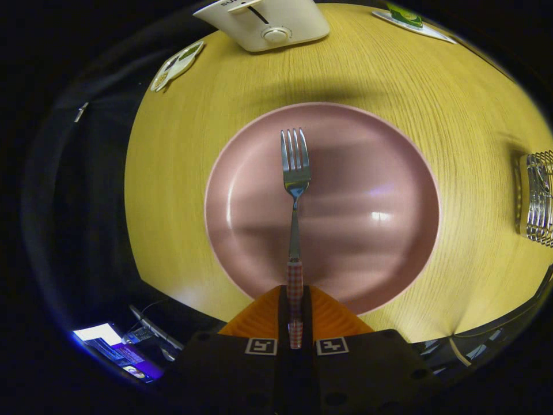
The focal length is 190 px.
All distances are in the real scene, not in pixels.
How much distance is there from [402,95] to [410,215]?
0.14 meters

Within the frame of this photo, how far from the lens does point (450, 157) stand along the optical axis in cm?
10.9

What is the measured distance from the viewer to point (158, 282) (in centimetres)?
33.1

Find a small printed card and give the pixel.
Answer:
(176, 65)

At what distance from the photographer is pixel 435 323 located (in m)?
0.11

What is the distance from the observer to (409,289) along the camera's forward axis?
0.13m

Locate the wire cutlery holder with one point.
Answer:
(544,199)

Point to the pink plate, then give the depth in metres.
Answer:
[374,242], 0.143 metres

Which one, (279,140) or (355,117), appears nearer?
(355,117)

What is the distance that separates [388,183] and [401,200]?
0.02m

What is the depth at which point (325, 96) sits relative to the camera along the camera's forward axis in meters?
0.16

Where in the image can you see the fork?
(296, 172)

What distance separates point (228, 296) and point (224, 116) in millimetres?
276

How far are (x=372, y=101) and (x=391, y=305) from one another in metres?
0.23

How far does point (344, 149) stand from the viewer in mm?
148

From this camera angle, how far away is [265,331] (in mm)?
77

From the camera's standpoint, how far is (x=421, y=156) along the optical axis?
0.346 feet

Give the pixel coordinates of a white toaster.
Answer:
(264, 23)

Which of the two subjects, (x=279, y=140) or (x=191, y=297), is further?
(x=191, y=297)

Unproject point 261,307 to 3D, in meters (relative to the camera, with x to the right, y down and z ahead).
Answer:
(-0.011, 0.072, 0.103)

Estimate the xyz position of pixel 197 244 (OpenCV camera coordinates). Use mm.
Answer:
(-111, 57, 244)

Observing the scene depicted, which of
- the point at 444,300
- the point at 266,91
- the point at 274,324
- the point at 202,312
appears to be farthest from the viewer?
the point at 202,312
